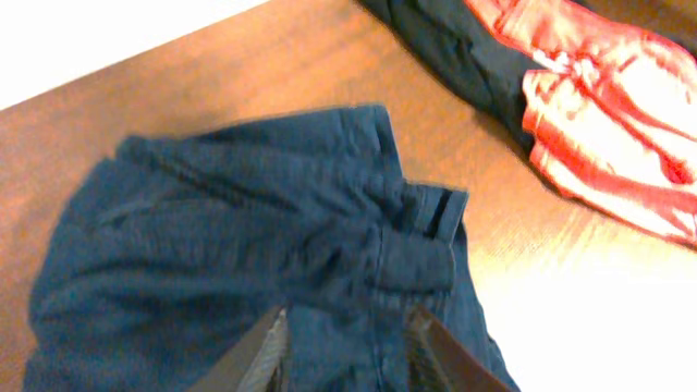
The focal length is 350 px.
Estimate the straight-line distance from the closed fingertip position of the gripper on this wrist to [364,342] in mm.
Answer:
139

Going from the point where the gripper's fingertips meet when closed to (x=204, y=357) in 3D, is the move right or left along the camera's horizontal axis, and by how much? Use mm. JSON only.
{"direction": "left", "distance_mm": 84}

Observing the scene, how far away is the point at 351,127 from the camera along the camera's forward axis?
0.29m

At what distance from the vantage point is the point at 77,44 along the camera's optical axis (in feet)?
0.99

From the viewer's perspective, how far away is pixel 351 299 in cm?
22.9

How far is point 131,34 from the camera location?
1.077 feet

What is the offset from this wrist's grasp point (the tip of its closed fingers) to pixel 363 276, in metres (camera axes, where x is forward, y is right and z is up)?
(0.140, 0.010, -0.019)

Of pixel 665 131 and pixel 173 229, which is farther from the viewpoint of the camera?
pixel 665 131

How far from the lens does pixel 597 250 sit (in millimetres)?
309

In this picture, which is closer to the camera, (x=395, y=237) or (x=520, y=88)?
(x=395, y=237)

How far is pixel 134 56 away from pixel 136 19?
0.04 metres

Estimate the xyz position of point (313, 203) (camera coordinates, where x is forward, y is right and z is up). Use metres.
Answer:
(0.252, -0.026, -0.005)

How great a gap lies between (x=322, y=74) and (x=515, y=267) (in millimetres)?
258

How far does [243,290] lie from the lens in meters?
0.22

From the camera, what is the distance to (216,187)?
0.24 metres

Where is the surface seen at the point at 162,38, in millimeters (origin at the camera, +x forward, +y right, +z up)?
(354, -189, 160)

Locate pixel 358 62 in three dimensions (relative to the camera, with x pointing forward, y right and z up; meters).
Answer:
(0.381, 0.010, 0.145)

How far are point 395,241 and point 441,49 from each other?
0.832 feet

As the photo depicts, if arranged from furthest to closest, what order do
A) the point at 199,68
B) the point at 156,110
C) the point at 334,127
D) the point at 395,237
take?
the point at 199,68 > the point at 156,110 > the point at 334,127 > the point at 395,237

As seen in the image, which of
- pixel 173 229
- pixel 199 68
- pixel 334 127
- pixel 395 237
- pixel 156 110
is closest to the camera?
pixel 173 229

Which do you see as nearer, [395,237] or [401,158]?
[395,237]

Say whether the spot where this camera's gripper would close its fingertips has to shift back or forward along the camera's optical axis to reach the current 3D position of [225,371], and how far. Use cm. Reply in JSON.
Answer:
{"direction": "back", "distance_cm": 3.4}

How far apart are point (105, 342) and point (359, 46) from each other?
35.2 cm

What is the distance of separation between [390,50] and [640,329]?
349 millimetres

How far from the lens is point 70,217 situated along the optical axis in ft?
0.75

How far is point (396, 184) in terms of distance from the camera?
26.7cm

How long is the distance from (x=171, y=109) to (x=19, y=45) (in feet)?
0.37
